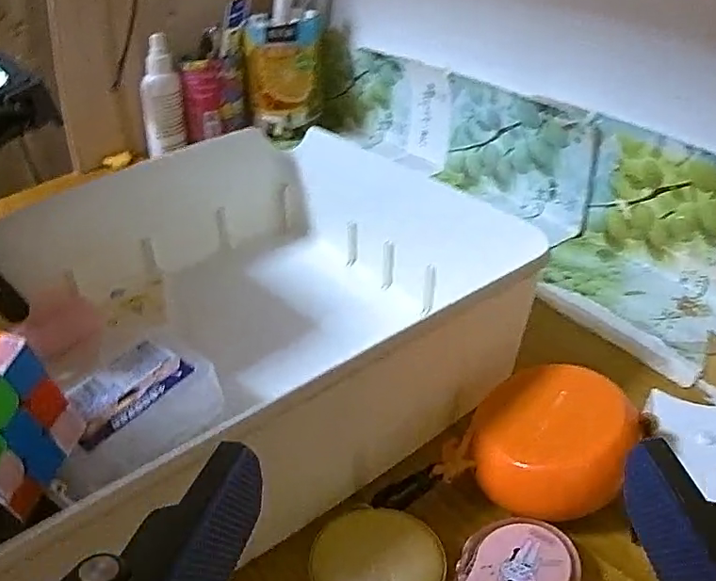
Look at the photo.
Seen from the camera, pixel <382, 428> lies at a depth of 0.240m.
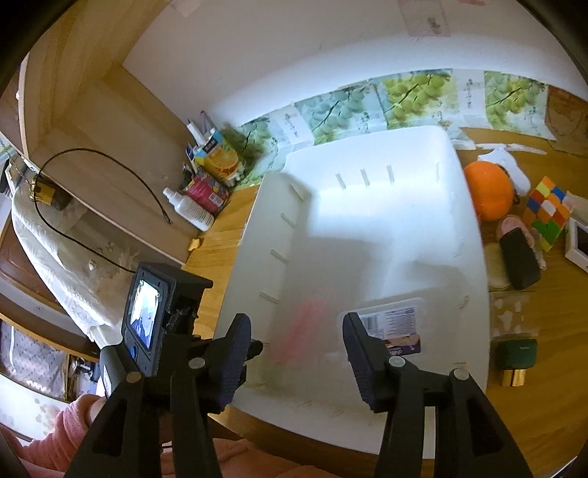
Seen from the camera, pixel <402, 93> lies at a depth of 0.294m.
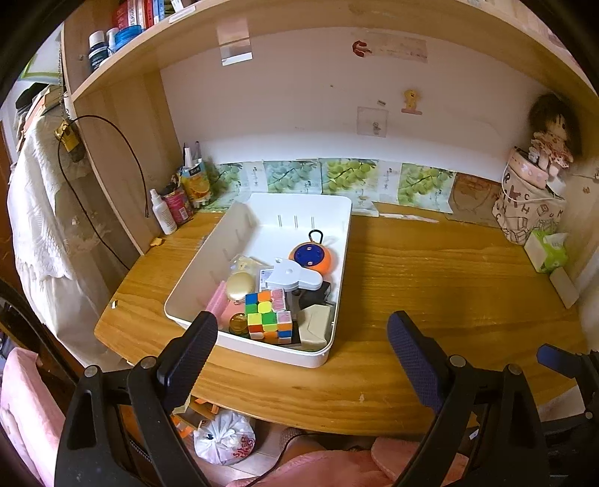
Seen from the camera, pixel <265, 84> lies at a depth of 0.446m.
